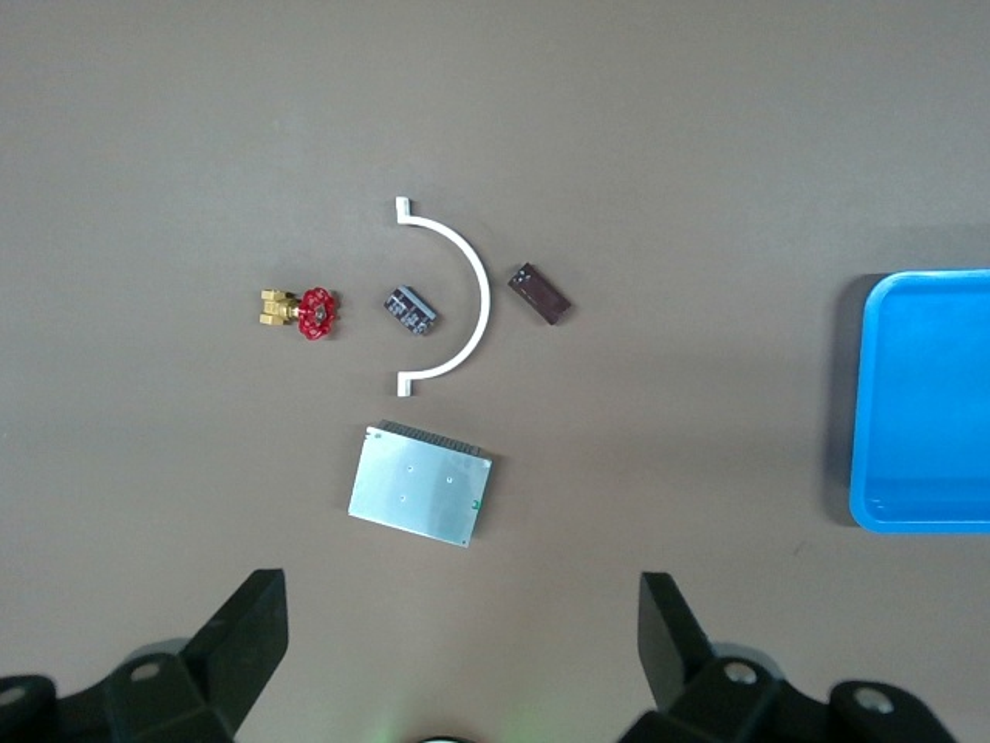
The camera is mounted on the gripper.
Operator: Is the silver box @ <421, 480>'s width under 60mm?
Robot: Nope.
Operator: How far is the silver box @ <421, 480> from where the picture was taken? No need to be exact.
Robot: 613mm.
